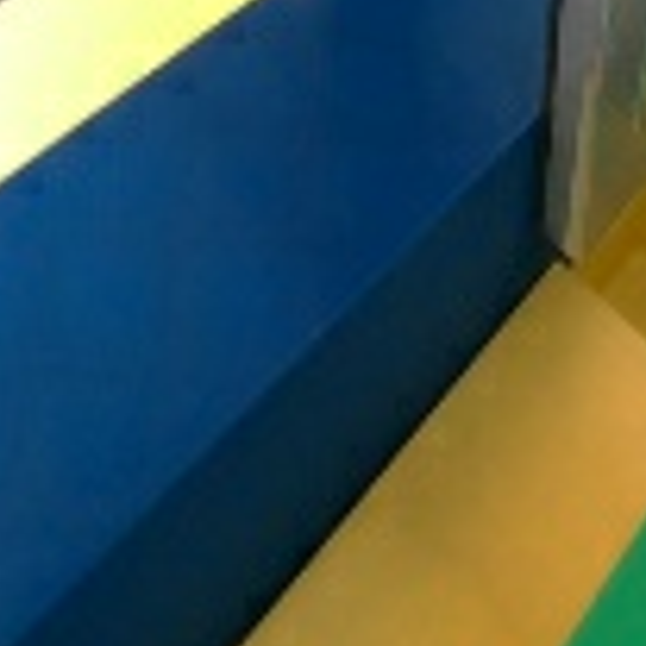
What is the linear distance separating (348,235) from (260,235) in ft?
0.035

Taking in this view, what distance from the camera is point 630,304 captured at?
17.6 centimetres

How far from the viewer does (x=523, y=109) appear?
13.0 centimetres

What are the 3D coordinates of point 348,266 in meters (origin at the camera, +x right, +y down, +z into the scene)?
(0.003, -0.005, 0.118)

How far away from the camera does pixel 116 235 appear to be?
12.1 cm

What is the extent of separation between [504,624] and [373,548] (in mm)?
18

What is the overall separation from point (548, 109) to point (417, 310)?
2.8 centimetres

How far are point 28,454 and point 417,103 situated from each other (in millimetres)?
60

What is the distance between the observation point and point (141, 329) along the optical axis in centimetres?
11.4

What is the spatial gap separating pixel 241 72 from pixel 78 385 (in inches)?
1.71

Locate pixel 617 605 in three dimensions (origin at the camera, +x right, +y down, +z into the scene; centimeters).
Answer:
(2.9, 2.1, 9.4)

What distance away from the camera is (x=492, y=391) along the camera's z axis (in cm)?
13.9

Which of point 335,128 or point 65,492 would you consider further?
point 335,128

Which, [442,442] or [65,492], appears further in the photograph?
[442,442]

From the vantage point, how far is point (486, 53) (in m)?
0.137

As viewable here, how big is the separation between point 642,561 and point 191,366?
5.1 centimetres

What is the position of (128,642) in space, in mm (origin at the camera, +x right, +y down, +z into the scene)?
(-21, 26, 111)

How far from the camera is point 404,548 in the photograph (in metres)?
0.128

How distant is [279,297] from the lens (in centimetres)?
11.5

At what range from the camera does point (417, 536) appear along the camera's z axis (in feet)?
0.422
